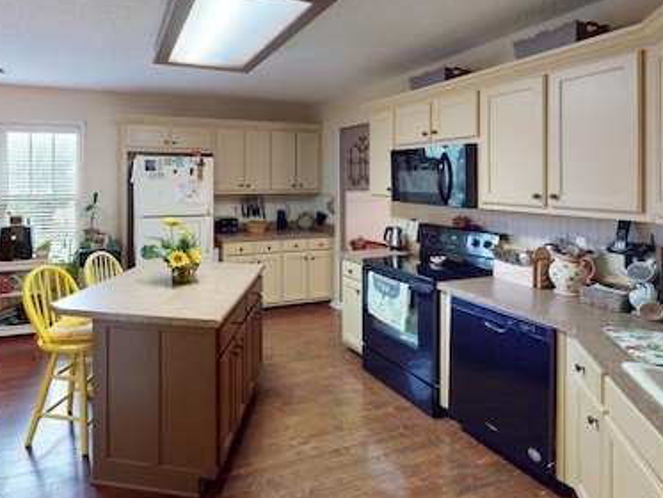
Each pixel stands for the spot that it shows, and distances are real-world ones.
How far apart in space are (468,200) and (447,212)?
0.61 metres

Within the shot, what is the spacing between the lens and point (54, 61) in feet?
10.5

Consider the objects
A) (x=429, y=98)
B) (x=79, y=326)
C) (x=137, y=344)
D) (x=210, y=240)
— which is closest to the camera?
(x=137, y=344)

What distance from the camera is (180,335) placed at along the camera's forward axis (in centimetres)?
196

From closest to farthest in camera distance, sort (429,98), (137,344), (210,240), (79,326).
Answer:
1. (137,344)
2. (79,326)
3. (429,98)
4. (210,240)

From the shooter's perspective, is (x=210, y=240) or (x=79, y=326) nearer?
(x=79, y=326)

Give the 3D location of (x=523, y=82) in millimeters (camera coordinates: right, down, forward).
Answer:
(1074, -969, 2717)

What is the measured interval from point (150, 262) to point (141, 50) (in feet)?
5.46

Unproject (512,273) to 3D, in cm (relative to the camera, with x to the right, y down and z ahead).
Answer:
(106, 13, 291)

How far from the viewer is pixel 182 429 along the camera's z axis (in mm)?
2014

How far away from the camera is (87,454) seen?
2.25 metres

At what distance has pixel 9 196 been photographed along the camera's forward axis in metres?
4.06

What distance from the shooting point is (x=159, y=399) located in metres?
1.99

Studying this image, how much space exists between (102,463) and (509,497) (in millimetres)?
1934

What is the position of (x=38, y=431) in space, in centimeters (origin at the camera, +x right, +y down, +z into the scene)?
(-177, 110, 244)

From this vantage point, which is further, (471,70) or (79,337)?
(471,70)

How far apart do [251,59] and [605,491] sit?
2786mm

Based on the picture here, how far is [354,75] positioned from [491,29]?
1376 millimetres

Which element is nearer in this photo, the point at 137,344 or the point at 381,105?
the point at 137,344

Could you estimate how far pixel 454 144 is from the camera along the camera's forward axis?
3.17m

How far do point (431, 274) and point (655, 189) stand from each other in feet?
4.02

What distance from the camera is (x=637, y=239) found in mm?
2574

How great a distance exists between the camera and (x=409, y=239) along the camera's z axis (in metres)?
4.05
